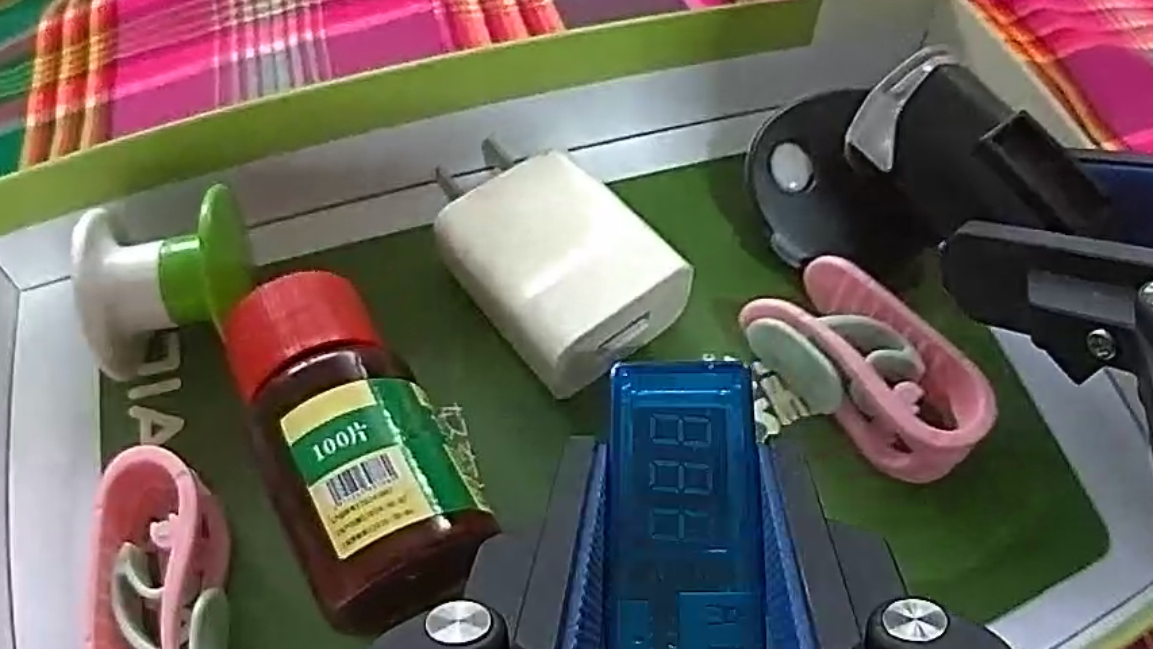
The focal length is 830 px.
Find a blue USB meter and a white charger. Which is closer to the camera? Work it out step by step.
Blue USB meter: pixel (687, 538), depth ≈ 11.1 cm
White charger: pixel (558, 262), depth ≈ 14.9 cm
Depths: 11.1 < 14.9
Answer: blue USB meter
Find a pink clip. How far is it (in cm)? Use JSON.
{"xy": [153, 507], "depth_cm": 11.8}
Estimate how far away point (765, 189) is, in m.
0.170
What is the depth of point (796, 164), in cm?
17.1
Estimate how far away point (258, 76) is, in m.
0.200
